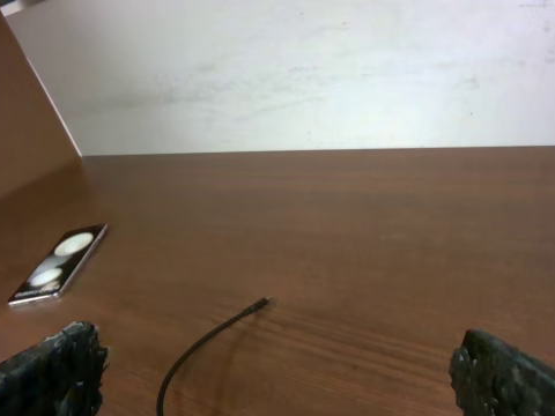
foreground pick, the spot at pixel <343, 266> vs the spot at pixel <312, 96>:
spot at pixel <343, 266>
camera depth of the spot at pixel <130, 311> (meters):
0.402
the spot at pixel <68, 342> vs the spot at pixel <464, 84> farther:
spot at pixel <464, 84>
sensor-to-spot at pixel <399, 75> distance (meters):
0.561
